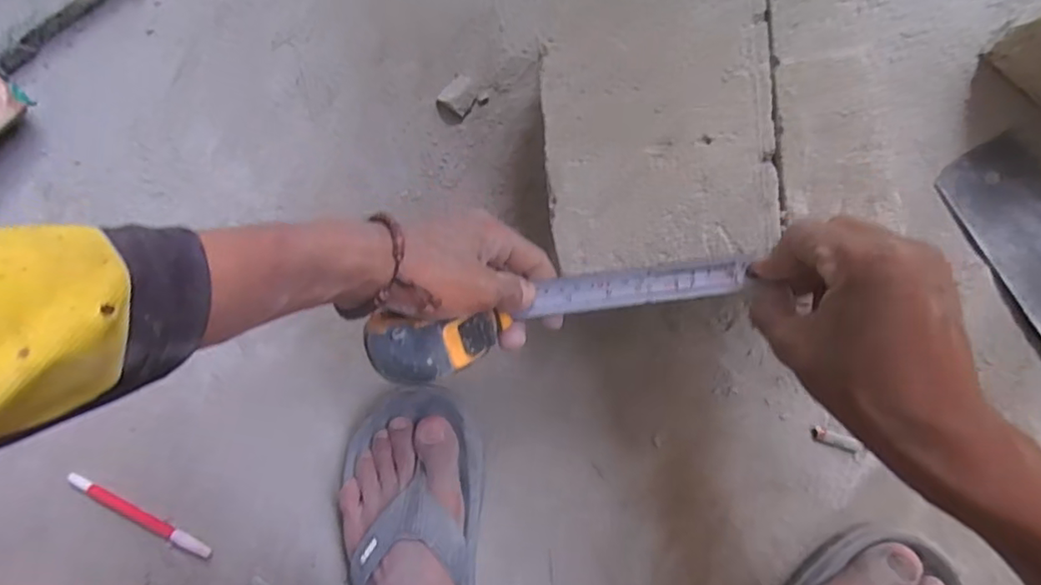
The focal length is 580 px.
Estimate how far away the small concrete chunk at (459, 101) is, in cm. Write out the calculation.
Opposite edges: (472, 79), (440, 113)
True size across the view ≈ 3.8 cm
Apparent size = sqrt((472 - 440)^2 + (113 - 79)^2) = 47 px
Depth = focal length * true size / apparent size = 580 * 3.8 / 47 = 46.9 cm
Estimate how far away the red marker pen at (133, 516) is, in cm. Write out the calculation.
Opposite edges: (66, 478), (211, 555)
True size across the view ≈ 14.1 cm
Apparent size = sqrt((211 - 66)^2 + (555 - 478)^2) = 164 px
Depth = focal length * true size / apparent size = 580 * 14.1 / 164 = 49.9 cm
